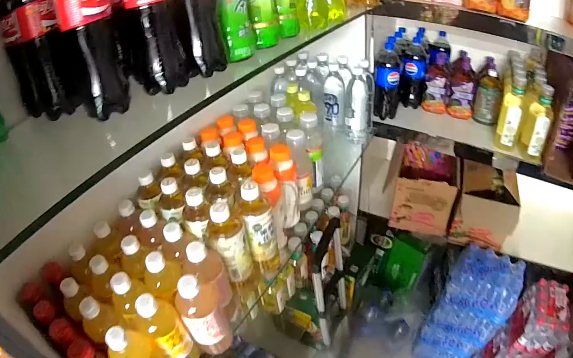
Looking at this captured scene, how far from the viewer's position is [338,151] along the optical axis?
109.6 centimetres

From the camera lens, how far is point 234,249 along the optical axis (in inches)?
22.25

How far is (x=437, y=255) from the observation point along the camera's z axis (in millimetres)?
1795

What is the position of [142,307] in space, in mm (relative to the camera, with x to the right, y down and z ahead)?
(-205, 185, 437)

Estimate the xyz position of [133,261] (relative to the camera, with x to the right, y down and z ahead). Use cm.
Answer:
(-26.7, 14.5, 54.6)

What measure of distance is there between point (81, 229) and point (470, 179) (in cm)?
125.3

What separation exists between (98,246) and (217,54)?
0.409 meters

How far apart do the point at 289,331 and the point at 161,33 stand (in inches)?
54.78

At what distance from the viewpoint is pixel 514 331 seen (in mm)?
1143

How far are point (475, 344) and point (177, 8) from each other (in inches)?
62.38

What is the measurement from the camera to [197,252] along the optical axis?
0.515 metres

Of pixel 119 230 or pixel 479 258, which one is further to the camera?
pixel 479 258

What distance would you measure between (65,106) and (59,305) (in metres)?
0.332

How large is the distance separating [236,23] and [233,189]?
32.1 cm

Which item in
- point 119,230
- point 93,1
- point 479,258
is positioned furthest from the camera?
point 479,258

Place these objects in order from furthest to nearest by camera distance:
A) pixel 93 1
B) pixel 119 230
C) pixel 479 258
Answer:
1. pixel 479 258
2. pixel 119 230
3. pixel 93 1

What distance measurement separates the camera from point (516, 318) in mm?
1157

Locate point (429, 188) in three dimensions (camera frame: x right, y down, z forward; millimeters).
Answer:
(538, 39, 1218)

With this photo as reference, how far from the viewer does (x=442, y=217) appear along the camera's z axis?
4.075 feet

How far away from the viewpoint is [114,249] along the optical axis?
1.841ft

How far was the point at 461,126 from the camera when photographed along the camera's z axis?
111.7 cm
